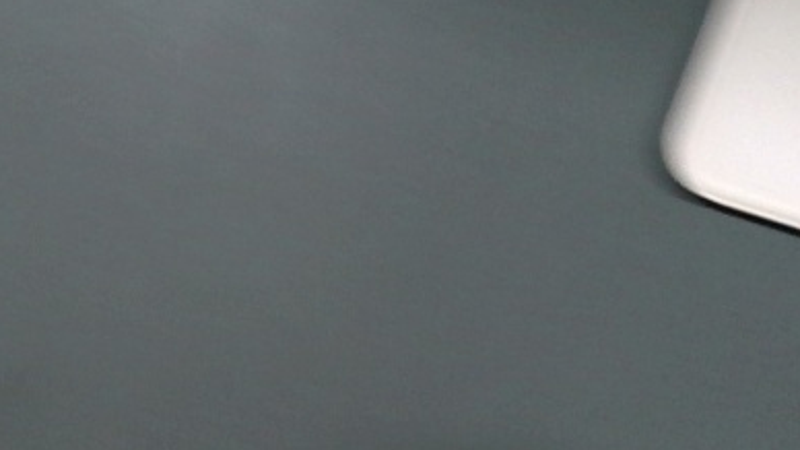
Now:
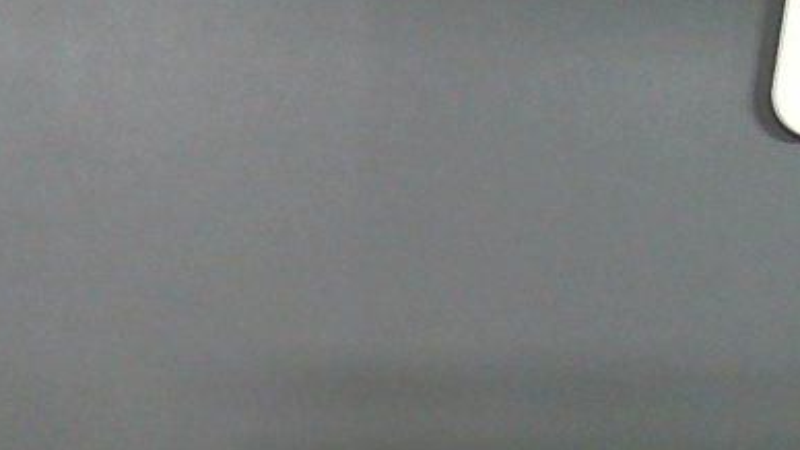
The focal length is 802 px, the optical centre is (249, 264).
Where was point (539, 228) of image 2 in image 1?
[365, 222]
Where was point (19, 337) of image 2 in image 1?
out of view
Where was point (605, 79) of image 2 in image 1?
[476, 72]
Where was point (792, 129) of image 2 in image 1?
[685, 180]
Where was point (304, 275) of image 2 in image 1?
[103, 210]
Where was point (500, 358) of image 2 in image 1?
[291, 356]
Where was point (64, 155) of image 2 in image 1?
out of view
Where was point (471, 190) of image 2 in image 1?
[299, 162]
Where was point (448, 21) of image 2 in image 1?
out of view
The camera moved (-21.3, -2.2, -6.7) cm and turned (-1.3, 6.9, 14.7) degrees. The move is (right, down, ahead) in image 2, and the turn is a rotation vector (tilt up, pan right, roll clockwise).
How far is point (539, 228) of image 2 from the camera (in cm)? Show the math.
Same point in image 1: (365, 222)
Lens distortion: small
Without the rotation = (365, 222) rotated by (1.3, -6.9, -14.7) degrees = (252, 189)
Disparity in x = 252 - 539 = -287 px
Pixels from centre = 252 - 249 = 3 px
Depth = (focal length · move right - pixels from centre · move ahead) / disparity = (802 · (-21.3) - 3 · (-6.7)) / (-287) = (-17082.6 - (-20.1)) / (-287) = -17062.5 / (-287) = 59.5 cm
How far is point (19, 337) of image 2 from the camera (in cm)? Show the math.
Same point in image 1: out of view, so can't triangulate
Estimated depth ≈ 61.0 cm
